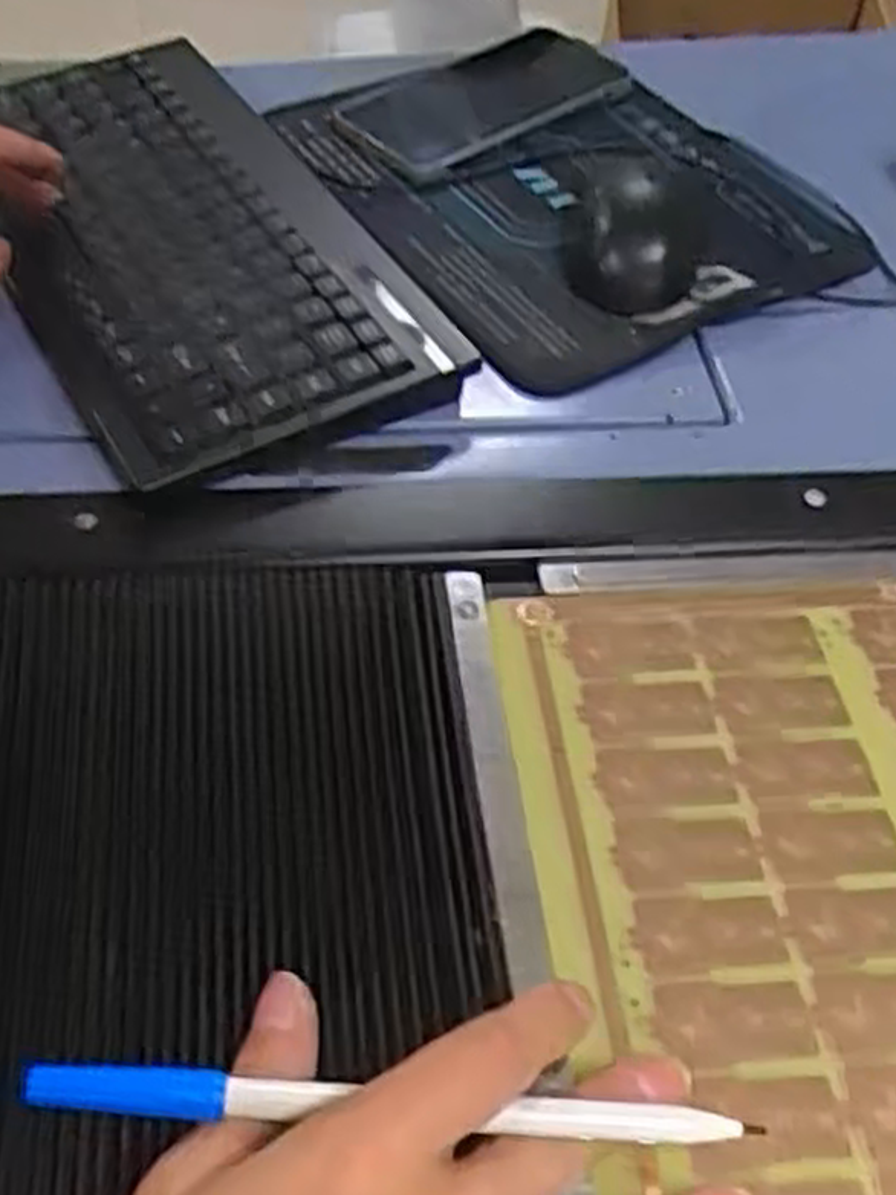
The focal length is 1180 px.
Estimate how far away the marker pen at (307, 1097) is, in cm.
28.4
